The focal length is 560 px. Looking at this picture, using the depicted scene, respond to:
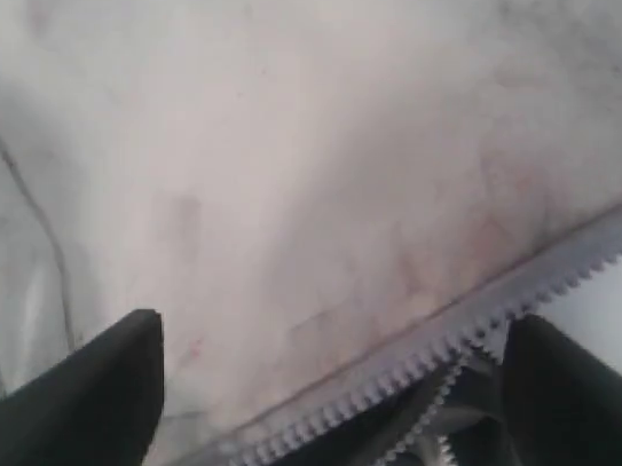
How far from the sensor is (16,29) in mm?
195

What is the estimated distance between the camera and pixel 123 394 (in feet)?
0.353

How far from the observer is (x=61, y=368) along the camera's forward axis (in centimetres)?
9.7

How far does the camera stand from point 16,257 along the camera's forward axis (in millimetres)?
184

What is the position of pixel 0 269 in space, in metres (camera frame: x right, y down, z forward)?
(-0.096, 0.011, 0.182)

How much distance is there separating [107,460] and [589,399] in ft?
0.276

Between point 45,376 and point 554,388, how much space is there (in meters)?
0.090

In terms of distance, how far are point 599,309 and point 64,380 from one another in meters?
0.284

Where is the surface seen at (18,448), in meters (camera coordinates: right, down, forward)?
(-0.041, 0.030, 0.083)

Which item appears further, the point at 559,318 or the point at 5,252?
the point at 559,318

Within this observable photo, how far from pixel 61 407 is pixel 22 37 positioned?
0.151 m

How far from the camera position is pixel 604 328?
302mm

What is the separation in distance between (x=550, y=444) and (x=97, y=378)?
82 millimetres

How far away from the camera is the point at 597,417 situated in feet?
0.320

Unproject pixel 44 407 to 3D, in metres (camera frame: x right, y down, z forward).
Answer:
(-0.041, 0.027, 0.091)

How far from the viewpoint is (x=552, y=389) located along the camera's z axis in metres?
0.111

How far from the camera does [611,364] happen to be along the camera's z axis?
0.095 meters

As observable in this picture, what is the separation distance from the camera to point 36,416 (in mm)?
89
